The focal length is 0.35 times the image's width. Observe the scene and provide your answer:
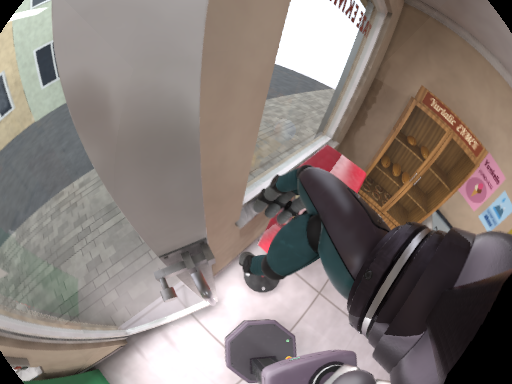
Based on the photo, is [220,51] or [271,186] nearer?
[271,186]

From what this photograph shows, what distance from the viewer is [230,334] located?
1.024 m

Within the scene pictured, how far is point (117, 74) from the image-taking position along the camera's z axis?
58 millimetres

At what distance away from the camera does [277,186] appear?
6.86 inches

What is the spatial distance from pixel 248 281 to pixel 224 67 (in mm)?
1550

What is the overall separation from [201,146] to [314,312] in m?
1.692

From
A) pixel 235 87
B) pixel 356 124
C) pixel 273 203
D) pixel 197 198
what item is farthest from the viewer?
pixel 356 124

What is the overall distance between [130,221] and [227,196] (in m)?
0.513

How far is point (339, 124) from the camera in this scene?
1.515 meters

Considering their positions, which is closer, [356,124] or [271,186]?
[271,186]

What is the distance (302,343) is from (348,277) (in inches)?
68.06

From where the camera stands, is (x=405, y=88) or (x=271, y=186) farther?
(x=405, y=88)

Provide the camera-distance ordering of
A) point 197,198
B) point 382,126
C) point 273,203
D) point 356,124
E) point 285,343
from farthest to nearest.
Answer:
point 356,124 → point 382,126 → point 285,343 → point 273,203 → point 197,198

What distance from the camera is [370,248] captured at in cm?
6.4

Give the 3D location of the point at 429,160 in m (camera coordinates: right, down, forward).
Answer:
(1.487, -0.270, 1.032)

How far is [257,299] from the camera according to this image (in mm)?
1383

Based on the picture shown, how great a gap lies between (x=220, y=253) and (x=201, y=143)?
867 mm

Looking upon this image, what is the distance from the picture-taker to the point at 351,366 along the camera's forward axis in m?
0.272

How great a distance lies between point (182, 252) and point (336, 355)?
50.7 cm

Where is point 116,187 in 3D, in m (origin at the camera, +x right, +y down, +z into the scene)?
(-0.103, -0.003, 0.106)

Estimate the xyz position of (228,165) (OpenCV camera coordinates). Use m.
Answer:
(-0.081, -0.078, 0.524)

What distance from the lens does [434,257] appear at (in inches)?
1.32

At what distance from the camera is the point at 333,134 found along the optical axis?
5.168 ft
